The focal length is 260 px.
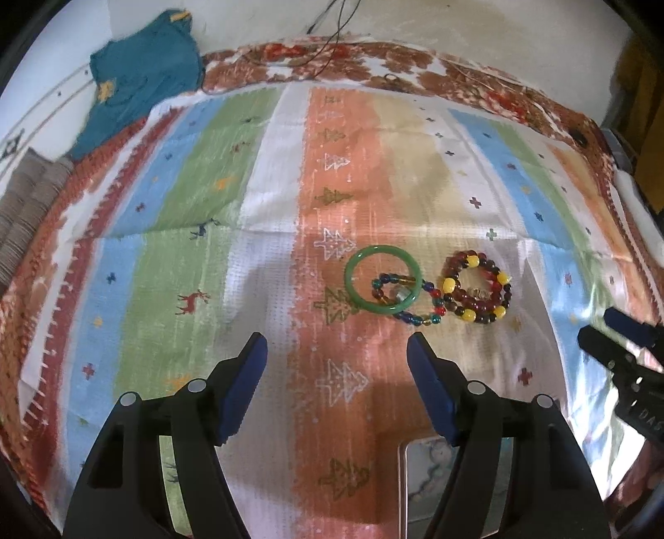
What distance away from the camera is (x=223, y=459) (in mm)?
146

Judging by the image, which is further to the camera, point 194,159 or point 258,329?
point 194,159

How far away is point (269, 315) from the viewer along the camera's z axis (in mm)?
215

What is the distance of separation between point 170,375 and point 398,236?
266mm

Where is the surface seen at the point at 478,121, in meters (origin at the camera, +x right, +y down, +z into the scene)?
(0.338, -0.362, 0.457)

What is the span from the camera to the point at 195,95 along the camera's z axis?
0.44 metres

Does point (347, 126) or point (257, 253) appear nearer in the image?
point (257, 253)

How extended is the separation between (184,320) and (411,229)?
0.25m

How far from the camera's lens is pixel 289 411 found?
0.571ft

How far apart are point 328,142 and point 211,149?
185 millimetres

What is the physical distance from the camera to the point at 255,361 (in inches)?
4.05

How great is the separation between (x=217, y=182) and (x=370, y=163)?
0.21 meters

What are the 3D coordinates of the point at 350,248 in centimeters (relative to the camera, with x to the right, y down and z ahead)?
(1.5, -2.5, 25.8)

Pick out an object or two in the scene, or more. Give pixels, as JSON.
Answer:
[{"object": "small multicoloured bead bracelet", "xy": [419, 311]}, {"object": "white bolster", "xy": [635, 207]}, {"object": "teal garment", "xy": [140, 78]}, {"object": "green bangle", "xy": [382, 277]}]

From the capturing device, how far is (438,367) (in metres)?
0.09

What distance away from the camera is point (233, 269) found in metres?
0.23

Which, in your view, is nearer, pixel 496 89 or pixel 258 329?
pixel 258 329

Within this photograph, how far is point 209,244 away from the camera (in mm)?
243
